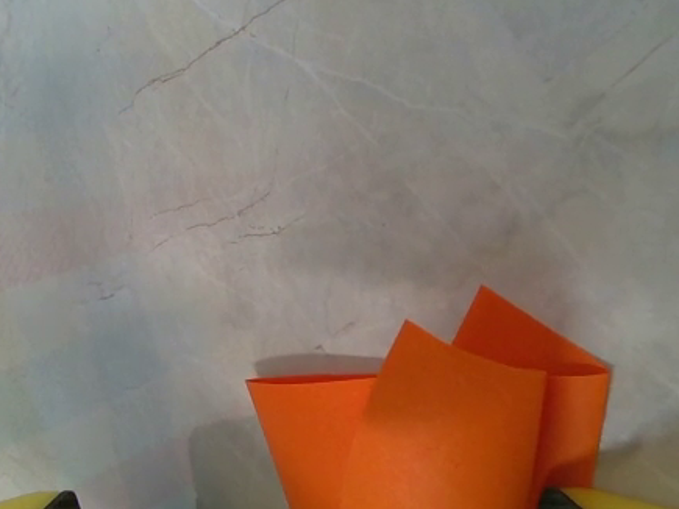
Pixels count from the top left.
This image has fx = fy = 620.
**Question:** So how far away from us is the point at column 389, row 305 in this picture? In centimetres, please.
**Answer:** 10.4 cm.

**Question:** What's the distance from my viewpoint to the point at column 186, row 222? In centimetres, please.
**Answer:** 13.6 cm.

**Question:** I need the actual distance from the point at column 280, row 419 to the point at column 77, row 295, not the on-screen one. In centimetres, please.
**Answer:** 9.1 cm.

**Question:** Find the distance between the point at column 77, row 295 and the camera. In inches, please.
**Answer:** 7.1 in.

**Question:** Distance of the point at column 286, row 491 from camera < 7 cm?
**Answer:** No.

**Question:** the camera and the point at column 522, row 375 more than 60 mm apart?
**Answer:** Yes.

